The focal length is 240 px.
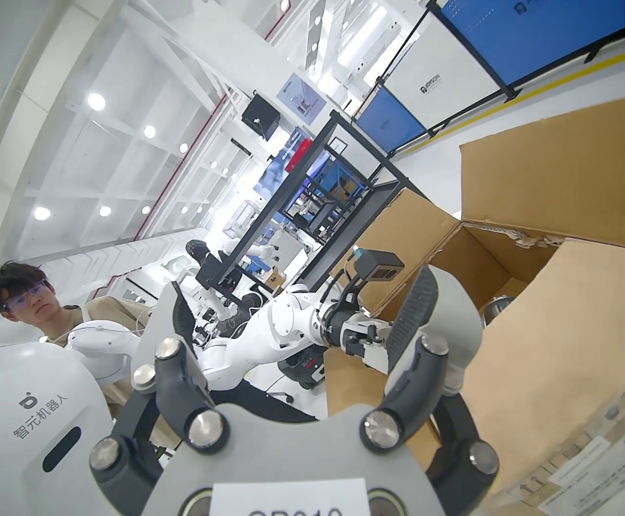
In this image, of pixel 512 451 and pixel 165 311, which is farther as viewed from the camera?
pixel 512 451

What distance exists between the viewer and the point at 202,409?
2.62 inches

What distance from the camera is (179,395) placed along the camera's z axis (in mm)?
69

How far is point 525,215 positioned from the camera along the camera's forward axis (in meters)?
0.27

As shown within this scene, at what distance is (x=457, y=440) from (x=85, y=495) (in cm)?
50.2

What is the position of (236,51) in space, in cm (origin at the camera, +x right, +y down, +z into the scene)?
(-101.9, -301.0, 318.6)

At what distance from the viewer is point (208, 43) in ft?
10.29

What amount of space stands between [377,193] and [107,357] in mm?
1016

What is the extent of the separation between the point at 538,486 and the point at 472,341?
0.676ft

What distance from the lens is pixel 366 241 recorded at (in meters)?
0.47

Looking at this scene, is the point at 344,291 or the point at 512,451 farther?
the point at 344,291

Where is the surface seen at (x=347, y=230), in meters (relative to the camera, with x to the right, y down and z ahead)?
(0.175, -0.123, 1.016)

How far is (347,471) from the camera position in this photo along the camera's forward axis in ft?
0.18

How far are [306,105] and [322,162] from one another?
3.945 ft

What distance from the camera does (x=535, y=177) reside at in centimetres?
23.8

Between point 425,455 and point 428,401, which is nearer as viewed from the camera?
point 428,401

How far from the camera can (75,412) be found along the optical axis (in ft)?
1.05

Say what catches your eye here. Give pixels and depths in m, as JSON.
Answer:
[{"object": "box", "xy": [538, 341], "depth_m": 0.198}]
